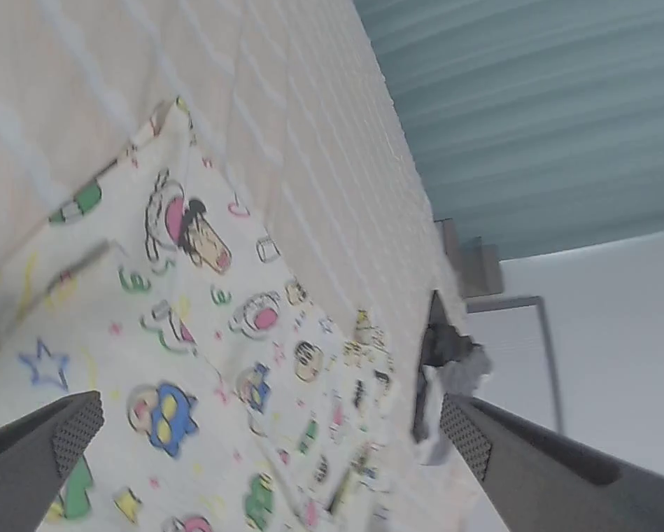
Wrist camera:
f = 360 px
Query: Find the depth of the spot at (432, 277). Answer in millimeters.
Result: 1250 mm
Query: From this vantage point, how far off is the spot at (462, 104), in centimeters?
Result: 141.4 cm
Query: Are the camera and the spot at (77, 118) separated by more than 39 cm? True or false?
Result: False
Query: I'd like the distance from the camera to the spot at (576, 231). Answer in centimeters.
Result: 184.8 cm
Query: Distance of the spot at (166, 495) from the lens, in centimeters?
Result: 18.7 cm
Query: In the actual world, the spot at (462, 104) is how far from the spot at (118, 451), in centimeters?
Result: 161.2 cm
